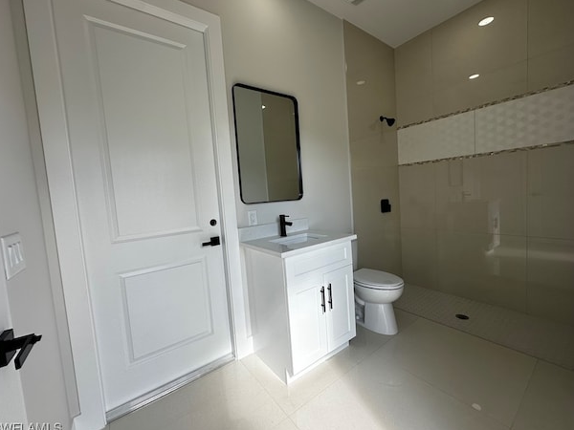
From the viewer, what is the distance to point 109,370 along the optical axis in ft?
4.48

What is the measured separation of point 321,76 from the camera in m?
2.09

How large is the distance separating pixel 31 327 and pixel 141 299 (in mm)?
562

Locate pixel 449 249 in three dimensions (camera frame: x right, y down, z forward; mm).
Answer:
(1658, 353, 2448)

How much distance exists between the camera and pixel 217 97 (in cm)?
160

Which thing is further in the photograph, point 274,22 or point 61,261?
point 274,22

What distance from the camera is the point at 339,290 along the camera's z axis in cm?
168

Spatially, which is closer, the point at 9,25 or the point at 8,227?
the point at 8,227

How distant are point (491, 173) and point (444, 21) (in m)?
1.48

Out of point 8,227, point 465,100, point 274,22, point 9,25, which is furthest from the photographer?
point 465,100

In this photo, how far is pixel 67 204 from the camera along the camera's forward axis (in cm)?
122

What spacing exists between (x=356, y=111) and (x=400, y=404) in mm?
2264

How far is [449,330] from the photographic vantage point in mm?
1907

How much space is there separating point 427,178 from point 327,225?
1.26 metres

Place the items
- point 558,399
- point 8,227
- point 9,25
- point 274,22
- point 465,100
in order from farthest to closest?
point 465,100, point 274,22, point 558,399, point 9,25, point 8,227

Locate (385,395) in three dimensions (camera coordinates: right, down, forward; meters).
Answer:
(0.55, 1.01, 1.37)

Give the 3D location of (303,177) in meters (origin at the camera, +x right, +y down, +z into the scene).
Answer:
(0.14, -0.32, 2.03)

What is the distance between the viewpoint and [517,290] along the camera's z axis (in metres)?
2.04

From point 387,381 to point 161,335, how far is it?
4.55 feet

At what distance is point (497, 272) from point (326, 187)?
5.62ft

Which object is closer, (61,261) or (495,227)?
(61,261)

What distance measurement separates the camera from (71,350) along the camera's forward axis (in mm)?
1251

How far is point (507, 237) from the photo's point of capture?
6.75ft
